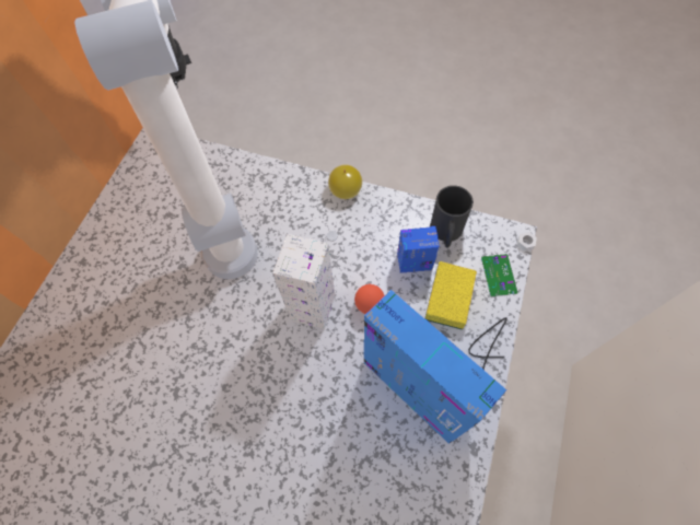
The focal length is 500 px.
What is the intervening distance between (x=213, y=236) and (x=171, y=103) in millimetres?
260

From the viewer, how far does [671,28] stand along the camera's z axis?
2.30 metres

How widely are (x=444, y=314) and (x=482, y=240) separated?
0.20 m

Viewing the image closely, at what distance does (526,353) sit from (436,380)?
1131 mm

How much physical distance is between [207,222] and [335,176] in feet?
0.95

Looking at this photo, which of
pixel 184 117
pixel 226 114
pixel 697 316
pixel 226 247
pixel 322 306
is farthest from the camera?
pixel 226 114

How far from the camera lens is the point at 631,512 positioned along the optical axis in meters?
1.02

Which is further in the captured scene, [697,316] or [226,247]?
[697,316]

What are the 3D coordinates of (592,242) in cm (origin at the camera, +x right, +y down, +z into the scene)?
(88.6, -7.4, 182.6)

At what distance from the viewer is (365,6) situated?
2.41 metres

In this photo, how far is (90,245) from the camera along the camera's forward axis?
3.335 feet

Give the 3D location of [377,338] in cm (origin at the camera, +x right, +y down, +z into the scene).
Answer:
(3.9, 10.7, 70.3)

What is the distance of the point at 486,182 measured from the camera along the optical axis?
6.400 ft

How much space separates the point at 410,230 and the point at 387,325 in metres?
0.28

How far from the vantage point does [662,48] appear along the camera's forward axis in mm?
2243

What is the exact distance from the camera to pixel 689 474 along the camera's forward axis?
0.87 meters

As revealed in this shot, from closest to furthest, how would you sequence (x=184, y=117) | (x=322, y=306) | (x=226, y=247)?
1. (x=184, y=117)
2. (x=322, y=306)
3. (x=226, y=247)

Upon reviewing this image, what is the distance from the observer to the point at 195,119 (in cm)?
212.2

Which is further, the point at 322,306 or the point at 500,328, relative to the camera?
the point at 500,328

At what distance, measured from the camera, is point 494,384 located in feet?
2.07

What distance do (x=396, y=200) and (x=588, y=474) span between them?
87.1cm

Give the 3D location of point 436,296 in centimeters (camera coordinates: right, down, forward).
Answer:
(16.0, 6.3, 91.6)

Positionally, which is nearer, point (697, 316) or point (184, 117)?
point (184, 117)
